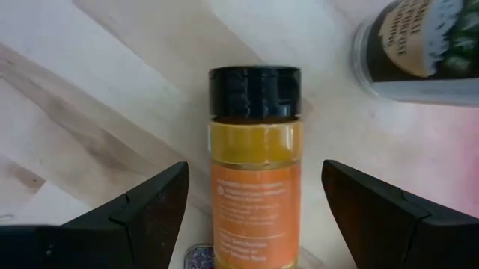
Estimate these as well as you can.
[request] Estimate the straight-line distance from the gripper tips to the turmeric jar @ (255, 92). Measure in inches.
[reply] 1.4 inches
